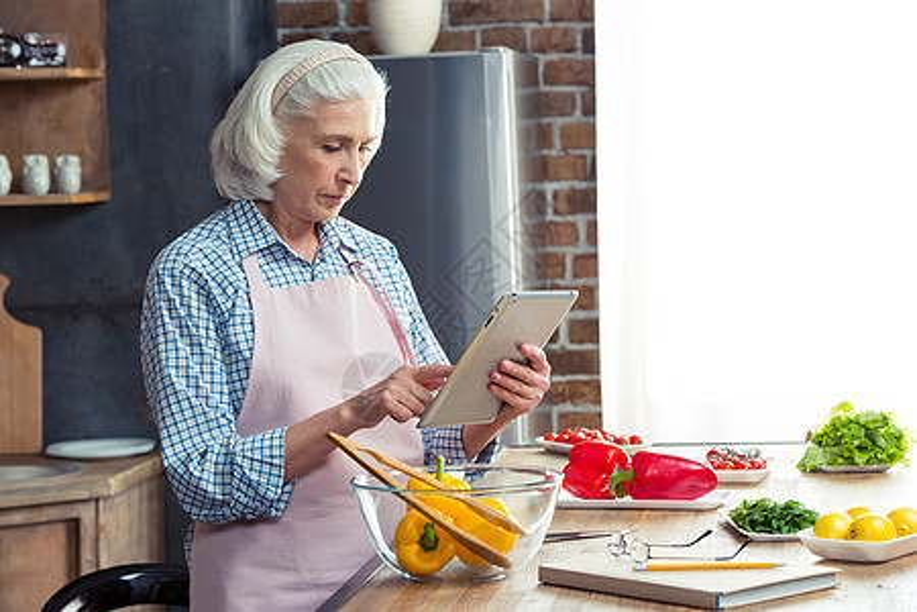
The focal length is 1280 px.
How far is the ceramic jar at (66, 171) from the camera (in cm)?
332.4
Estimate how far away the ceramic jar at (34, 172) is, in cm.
329.5
